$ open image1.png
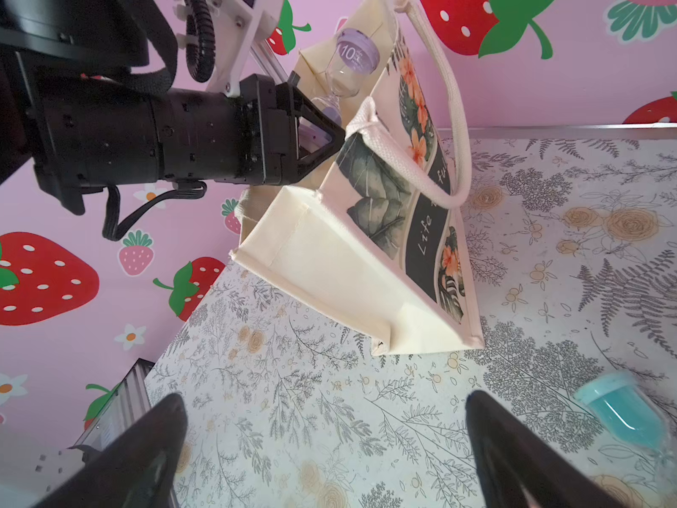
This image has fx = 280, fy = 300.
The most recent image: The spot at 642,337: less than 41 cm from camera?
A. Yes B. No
A. Yes
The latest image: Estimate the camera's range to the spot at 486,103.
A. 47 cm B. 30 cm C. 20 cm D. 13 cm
A. 47 cm
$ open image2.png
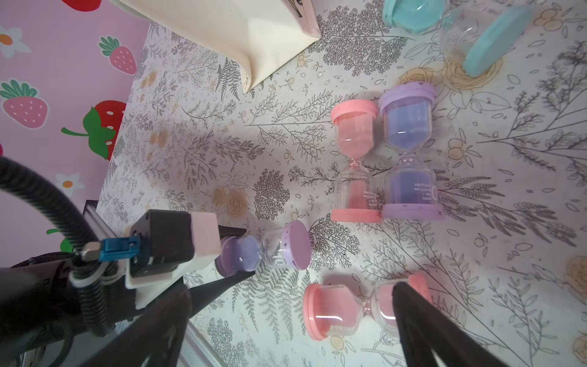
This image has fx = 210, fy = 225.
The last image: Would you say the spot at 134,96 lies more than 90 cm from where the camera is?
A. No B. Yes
A. No
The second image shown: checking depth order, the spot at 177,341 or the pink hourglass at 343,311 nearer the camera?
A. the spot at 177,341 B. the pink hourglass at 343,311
A. the spot at 177,341
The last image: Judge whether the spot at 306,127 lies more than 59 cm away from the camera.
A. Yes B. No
B. No
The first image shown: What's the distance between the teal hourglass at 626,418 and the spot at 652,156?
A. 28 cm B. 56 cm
A. 28 cm
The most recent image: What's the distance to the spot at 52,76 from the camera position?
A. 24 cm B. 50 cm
B. 50 cm
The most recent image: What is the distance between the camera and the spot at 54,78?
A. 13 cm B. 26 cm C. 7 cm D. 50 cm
D. 50 cm
